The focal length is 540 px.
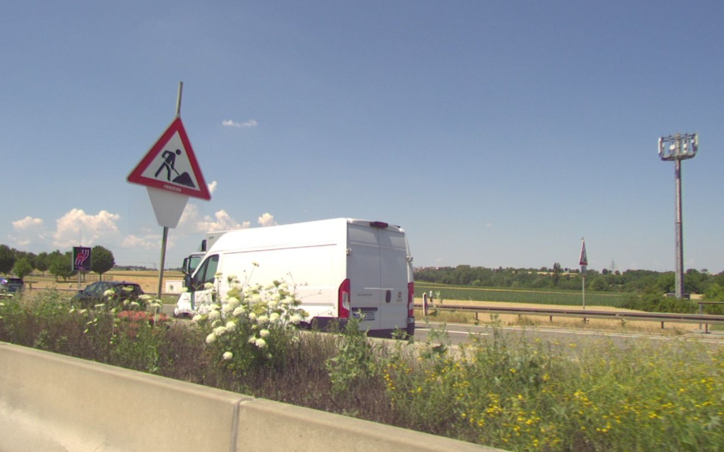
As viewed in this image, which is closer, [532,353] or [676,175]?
[532,353]

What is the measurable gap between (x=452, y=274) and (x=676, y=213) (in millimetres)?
81268

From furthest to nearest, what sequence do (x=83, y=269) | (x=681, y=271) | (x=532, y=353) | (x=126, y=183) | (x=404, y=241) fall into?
(x=681, y=271)
(x=83, y=269)
(x=532, y=353)
(x=404, y=241)
(x=126, y=183)

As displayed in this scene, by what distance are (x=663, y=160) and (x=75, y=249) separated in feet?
255

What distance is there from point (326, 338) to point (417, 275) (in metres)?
1.75

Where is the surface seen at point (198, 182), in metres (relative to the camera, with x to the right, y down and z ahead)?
(-2.24, -0.58, 7.37)

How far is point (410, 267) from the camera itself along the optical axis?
801cm

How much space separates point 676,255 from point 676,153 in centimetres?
1379

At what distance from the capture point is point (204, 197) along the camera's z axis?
24.3 ft

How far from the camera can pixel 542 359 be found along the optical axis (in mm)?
11431

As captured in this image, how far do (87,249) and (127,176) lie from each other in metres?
55.9

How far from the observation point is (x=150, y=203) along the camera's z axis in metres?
6.89

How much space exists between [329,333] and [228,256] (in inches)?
552

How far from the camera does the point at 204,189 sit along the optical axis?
7.40 meters

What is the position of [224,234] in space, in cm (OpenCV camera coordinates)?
(-554, 33, 2159)

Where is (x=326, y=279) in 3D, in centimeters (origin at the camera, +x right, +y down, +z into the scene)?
(-58, 85, 876)

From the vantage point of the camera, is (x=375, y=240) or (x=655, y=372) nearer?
(x=375, y=240)

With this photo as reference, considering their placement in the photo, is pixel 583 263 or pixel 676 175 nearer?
pixel 583 263

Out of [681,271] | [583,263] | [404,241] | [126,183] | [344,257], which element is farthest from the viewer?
[681,271]

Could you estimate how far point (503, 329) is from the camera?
363 cm

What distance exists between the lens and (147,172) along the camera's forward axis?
6.89 m

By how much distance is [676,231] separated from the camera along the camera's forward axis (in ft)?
257

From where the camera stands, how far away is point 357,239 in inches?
333
